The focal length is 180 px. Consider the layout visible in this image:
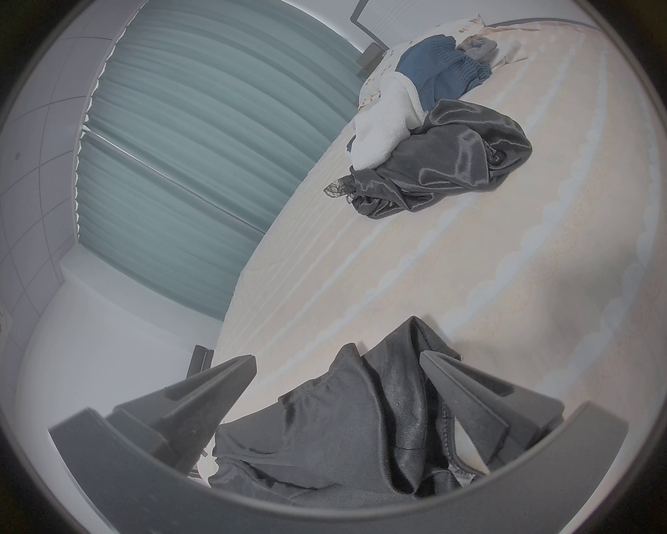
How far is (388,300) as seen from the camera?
17.3cm

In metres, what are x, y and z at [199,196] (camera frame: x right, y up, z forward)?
(-1.191, 0.625, 1.316)

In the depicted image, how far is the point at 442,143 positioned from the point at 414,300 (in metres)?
0.163

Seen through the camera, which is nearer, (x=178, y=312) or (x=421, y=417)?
(x=421, y=417)

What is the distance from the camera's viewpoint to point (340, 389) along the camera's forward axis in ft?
0.522

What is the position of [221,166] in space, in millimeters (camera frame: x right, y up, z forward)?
(-920, 821, 1215)

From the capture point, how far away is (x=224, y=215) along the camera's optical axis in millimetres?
1461

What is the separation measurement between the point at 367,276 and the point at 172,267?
240.7 centimetres

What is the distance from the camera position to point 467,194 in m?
0.145

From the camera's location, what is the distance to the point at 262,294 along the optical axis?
1.911 feet

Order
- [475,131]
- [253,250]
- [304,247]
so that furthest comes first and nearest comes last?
[253,250] > [304,247] > [475,131]

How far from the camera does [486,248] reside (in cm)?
11.4

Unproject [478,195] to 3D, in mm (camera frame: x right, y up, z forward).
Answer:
(137, 67, 134)

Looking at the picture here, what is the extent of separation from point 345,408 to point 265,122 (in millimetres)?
1622

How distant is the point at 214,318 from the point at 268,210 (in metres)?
1.891

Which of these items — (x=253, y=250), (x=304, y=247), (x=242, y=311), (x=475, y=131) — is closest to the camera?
(x=475, y=131)

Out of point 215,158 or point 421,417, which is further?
point 215,158

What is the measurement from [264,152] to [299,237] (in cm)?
115.3

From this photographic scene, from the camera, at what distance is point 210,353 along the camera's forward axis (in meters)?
1.878

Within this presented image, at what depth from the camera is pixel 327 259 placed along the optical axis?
12.49 inches

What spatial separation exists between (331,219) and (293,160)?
121.5 cm

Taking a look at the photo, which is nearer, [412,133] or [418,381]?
[418,381]

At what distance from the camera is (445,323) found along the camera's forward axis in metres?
0.119
